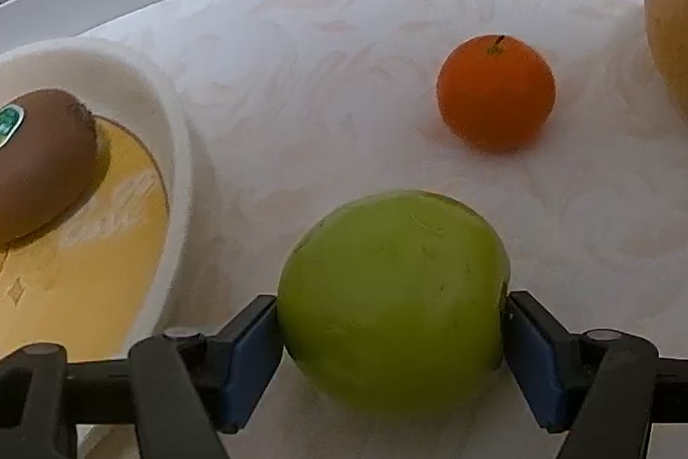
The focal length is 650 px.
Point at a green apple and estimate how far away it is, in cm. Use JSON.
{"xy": [394, 292], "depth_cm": 12.5}
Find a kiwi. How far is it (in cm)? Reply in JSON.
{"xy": [30, 163], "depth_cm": 19.2}
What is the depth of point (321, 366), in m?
0.13
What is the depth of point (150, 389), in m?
0.09
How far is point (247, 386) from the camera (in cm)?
11.3
